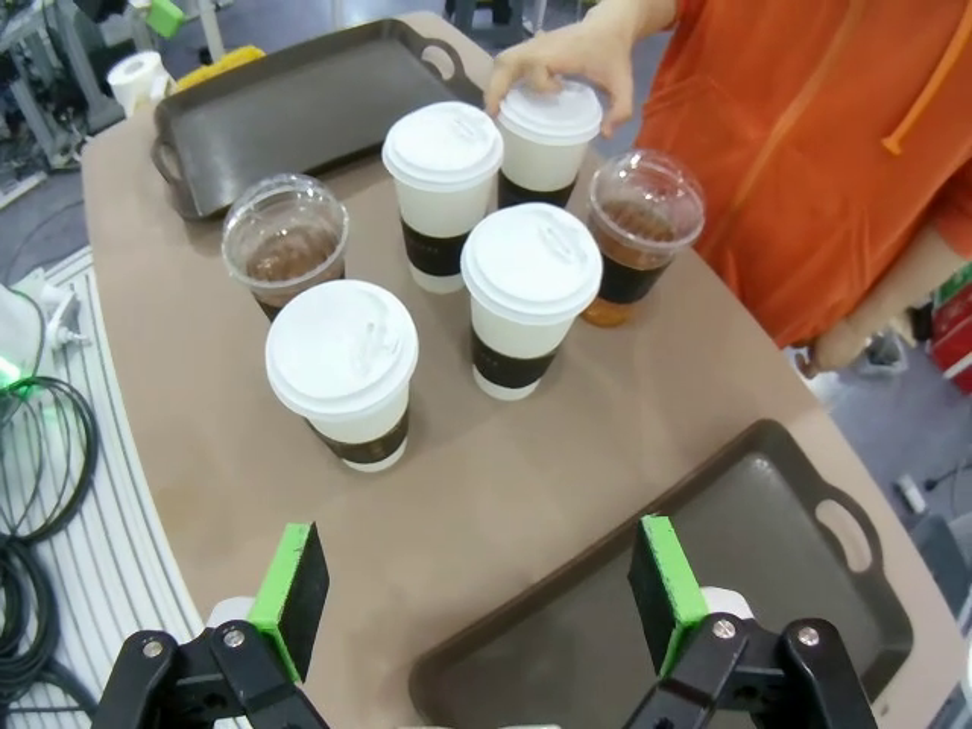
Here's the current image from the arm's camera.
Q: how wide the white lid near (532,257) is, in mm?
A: 88 mm
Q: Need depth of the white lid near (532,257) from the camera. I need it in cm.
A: 33.7 cm
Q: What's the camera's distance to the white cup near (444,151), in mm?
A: 377 mm
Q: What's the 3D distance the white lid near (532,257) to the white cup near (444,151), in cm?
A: 11.4 cm
